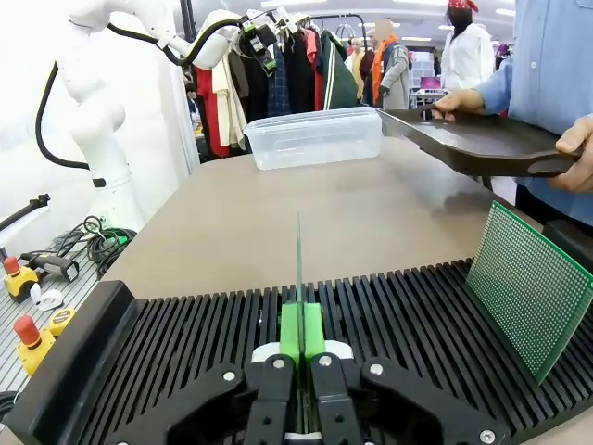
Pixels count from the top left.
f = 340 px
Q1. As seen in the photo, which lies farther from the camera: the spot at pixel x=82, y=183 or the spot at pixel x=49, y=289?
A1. spot at pixel x=82, y=183

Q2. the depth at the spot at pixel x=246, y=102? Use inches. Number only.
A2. 76.0

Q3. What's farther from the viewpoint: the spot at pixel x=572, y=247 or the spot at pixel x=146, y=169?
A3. spot at pixel x=146, y=169

